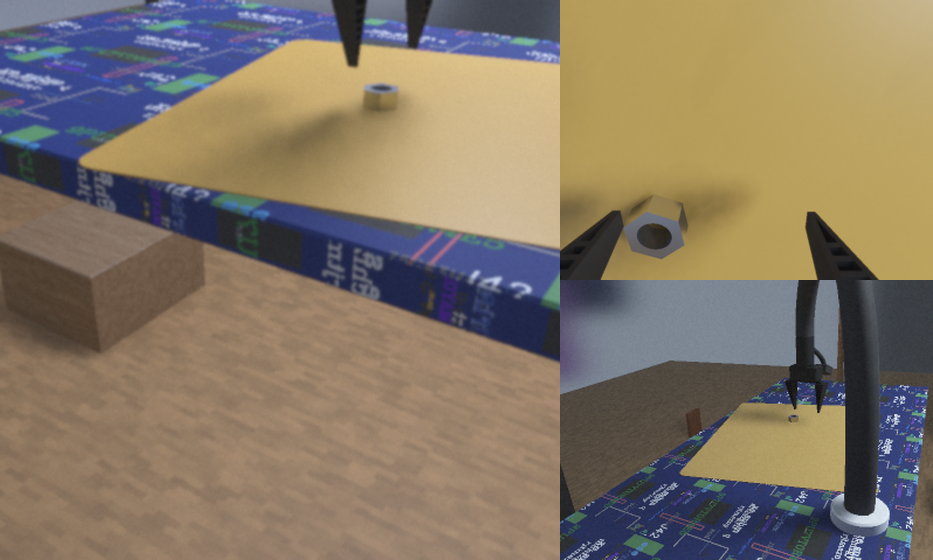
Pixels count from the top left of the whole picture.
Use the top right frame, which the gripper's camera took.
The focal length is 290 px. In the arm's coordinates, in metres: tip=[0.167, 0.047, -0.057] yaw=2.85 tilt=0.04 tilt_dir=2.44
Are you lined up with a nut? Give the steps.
Nut: at (652, 235)
Spot straight below the gripper: (716, 179)
Gap right in the picture ≈ -0.033 m
Gap up in the picture ≈ -0.030 m
Picture right, in the arm's axes = (cos(yaw), sin(yaw)) = (cos(2.85), sin(2.85)) = (-0.958, 0.287)
Picture up, in the arm's axes = (-sin(yaw), cos(yaw)) = (-0.287, -0.958)
Move = gap right × picture right + gap up × picture up = -0.033 × (-0.958, 0.287) + (-0.030) × (-0.287, -0.958) = (0.040, 0.019) m
Goal = tip + move = (0.167, 0.047) + (0.040, 0.019) = (0.207, 0.066) m
Length of the move = √(0.040² + 0.019²) = 0.044 m
Lined up (within 0.02 m)? 0.044 ≥ 0.02, so no
